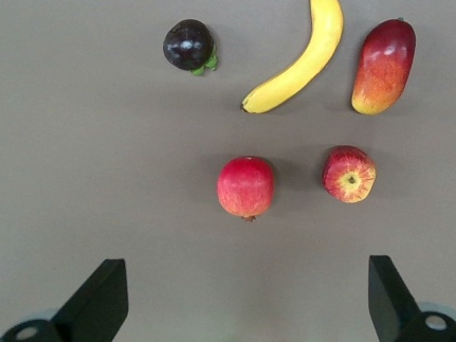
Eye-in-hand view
Q: Determine whether the apple seen at (349, 173) is within 20 cm of the end-effector fingertips. Answer yes or no.
A: No
Q: What's the along-axis gap between the gripper tips and the banana seen at (274, 91)?
A: Around 35.4 cm
Q: Tell me the sideways distance I'd have to cover to line up with the uniformly red round fruit seen at (245, 183).
A: Left 2.8 cm
Q: My camera shows the banana seen at (274, 91); should I move up or down in this frame to point straight at it?
A: Up
